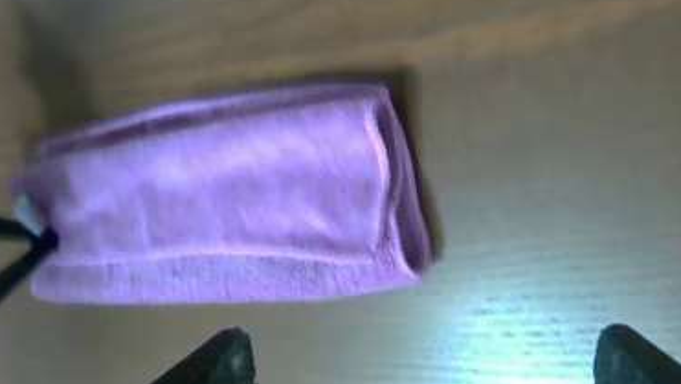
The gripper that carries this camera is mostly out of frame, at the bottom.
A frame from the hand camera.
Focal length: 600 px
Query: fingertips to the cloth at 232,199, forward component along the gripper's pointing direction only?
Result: 21.8cm
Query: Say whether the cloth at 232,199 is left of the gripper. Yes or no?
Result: Yes
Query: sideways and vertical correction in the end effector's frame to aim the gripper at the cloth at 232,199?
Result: 10.4cm left; 8.9cm down
